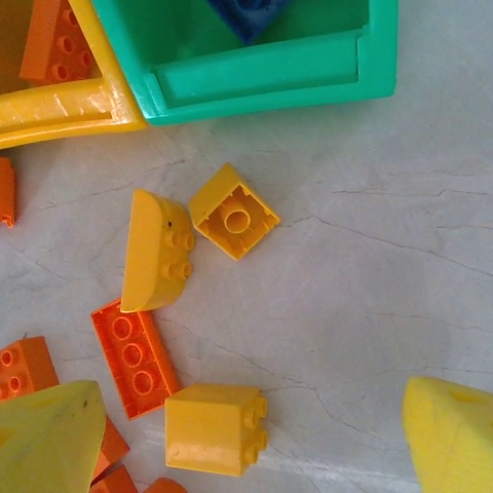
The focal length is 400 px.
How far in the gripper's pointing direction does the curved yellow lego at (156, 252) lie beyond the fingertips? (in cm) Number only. 11
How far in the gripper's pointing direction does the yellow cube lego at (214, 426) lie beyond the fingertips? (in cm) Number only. 6
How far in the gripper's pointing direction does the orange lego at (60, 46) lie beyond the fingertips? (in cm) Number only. 19
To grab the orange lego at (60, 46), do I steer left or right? left
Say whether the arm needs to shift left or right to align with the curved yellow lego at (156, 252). left
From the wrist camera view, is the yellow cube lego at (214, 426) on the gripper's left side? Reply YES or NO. YES.
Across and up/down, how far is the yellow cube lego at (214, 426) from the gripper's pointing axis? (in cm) left: 2 and down: 8
